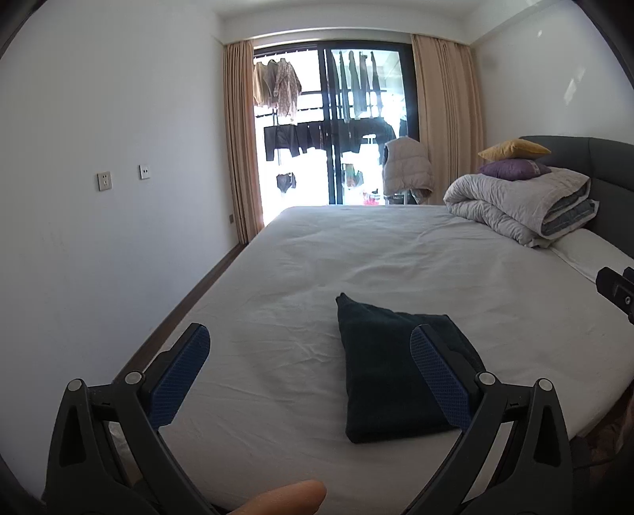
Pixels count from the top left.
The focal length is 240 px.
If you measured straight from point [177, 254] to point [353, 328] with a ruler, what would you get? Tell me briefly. Roughly 145.1 centimetres.
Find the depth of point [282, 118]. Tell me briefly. Estimated at 295.6 centimetres.
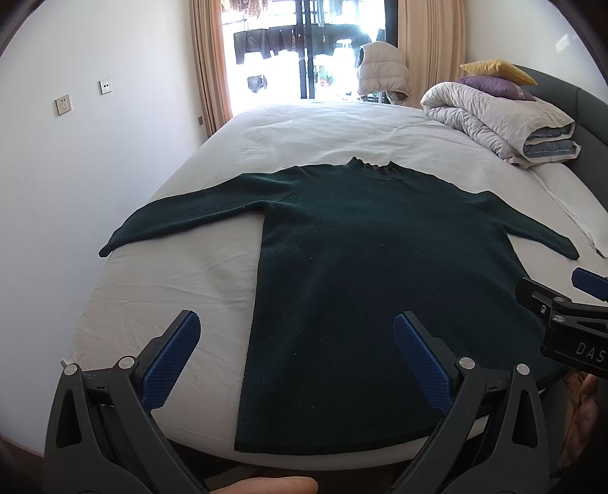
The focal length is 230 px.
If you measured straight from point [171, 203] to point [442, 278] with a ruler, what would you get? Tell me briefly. Roughly 58.5 centimetres.
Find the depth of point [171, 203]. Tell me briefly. Estimated at 50.1 centimetres.
